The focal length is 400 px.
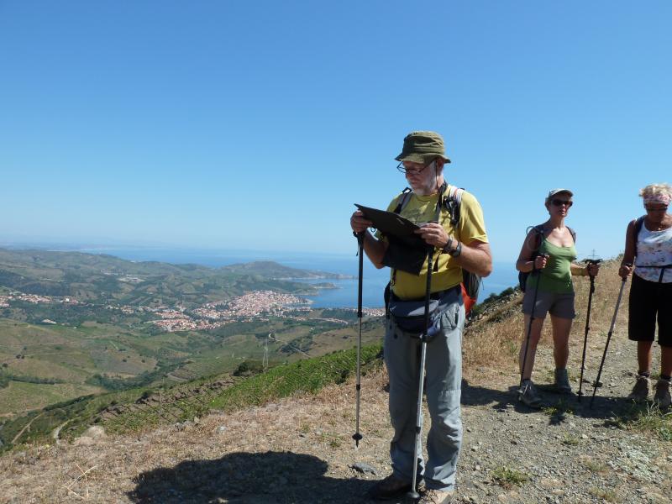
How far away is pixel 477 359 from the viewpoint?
23.5ft

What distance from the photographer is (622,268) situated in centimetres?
500

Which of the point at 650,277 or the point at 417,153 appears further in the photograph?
the point at 650,277

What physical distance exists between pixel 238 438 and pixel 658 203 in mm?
5567

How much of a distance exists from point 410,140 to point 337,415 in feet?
12.4

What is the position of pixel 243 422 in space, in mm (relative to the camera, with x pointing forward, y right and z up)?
(5156, -1198, -2206)

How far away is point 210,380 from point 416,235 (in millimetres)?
30023

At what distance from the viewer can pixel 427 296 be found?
9.14 feet

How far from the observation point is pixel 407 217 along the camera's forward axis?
316 centimetres

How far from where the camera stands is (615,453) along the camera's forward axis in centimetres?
398

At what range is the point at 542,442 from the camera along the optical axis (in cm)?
432

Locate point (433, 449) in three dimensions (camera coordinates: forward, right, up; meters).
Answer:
(3.05, 0.75, -1.51)

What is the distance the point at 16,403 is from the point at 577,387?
287ft

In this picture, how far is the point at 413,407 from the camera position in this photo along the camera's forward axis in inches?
125

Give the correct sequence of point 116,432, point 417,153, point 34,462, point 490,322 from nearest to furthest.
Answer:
point 417,153
point 34,462
point 116,432
point 490,322

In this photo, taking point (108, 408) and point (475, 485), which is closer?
point (475, 485)

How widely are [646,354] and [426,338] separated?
4115 mm

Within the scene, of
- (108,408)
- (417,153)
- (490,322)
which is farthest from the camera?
(108,408)

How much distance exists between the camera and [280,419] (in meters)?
5.16

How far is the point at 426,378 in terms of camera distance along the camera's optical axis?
10.1ft

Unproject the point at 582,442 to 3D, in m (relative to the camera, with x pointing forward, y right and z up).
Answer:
(4.27, 2.63, -2.03)

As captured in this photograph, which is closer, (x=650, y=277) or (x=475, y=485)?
(x=475, y=485)

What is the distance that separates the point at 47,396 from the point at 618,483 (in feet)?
301
